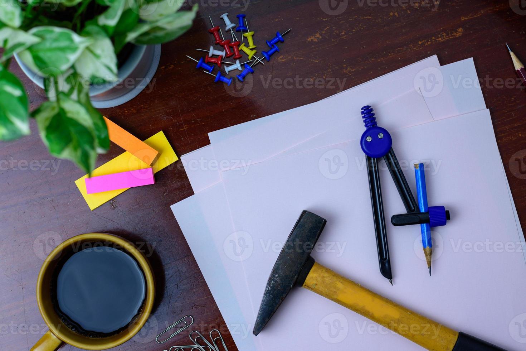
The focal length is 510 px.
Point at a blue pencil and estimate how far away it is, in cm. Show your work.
Position in the image: (424, 209)
Edges: (418, 163), (430, 274)
Apparent size = √((430 - 418)² + (274 - 163)²) = 112 px
Real size ≈ 8.3 cm
Depth = focal length · real size / apparent size = 510 · 8.3 / 112 = 37.8 cm
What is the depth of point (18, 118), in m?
0.24
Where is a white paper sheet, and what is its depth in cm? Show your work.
Position in the image: (212, 167)
Edges: (187, 171), (437, 59)
Apparent size = √((437 - 187)² + (171 - 59)²) = 274 px
Real size ≈ 21.0 cm
Depth = focal length · real size / apparent size = 510 · 21.0 / 274 = 39.1 cm
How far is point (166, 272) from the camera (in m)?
0.39
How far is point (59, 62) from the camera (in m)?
0.24
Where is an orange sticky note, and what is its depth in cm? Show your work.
Position in the image: (131, 143)
Edges: (104, 120), (154, 160)
Apparent size = √((154 - 104)² + (160 - 120)²) = 64 px
Real size ≈ 4.8 cm
Depth = focal length · real size / apparent size = 510 · 4.8 / 64 = 38.2 cm
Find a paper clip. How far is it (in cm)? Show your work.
Position in the image: (178, 331)
Edges: (156, 341), (193, 317)
Apparent size = √((193 - 156)² + (341 - 317)²) = 44 px
Real size ≈ 3.3 cm
Depth = focal length · real size / apparent size = 510 · 3.3 / 44 = 38.2 cm
